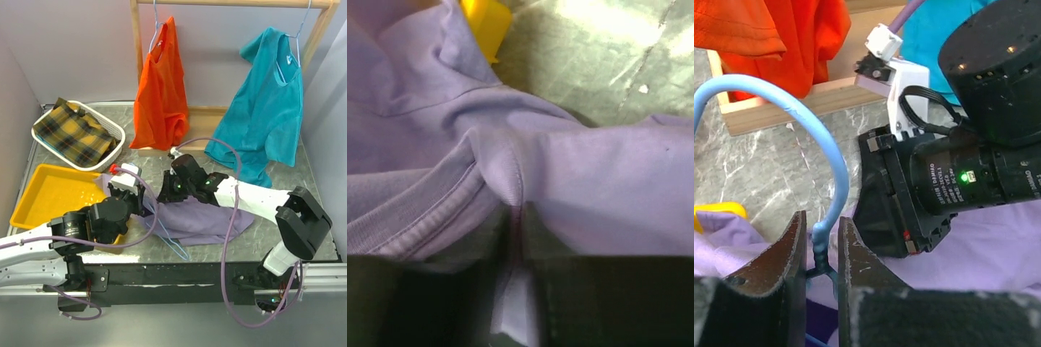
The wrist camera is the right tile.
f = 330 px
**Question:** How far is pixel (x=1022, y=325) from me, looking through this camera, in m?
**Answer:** About 0.033 m from the camera.

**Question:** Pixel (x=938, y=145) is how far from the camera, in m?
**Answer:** About 0.234 m from the camera.

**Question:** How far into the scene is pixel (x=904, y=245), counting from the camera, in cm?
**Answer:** Pixel (x=904, y=245) sits about 25.4 cm away.

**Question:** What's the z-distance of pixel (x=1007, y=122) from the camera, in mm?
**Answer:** About 172 mm from the camera.

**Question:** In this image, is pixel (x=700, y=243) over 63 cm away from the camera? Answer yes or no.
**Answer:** No

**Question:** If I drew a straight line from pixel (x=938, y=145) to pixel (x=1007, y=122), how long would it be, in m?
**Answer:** Roughly 0.066 m in a straight line.

